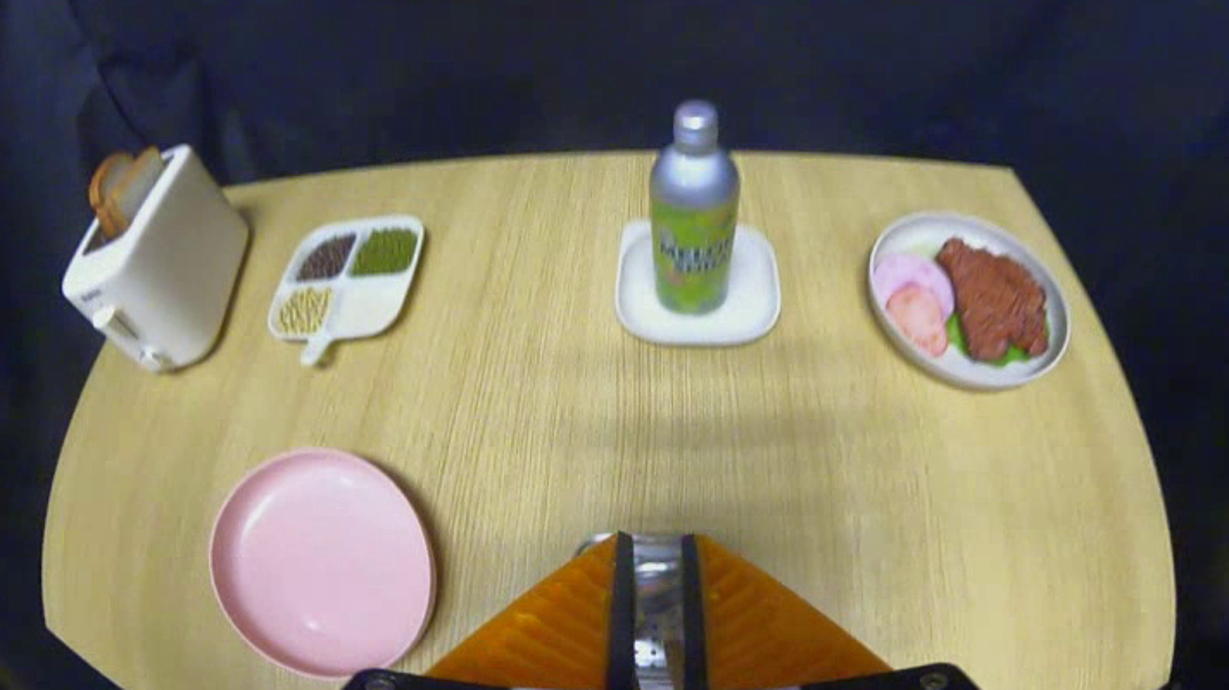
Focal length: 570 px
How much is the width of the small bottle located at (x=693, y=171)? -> roughly 56 mm
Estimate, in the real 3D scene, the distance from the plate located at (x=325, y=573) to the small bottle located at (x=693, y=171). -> roughly 421 mm
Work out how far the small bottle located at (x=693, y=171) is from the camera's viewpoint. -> roughly 346 mm
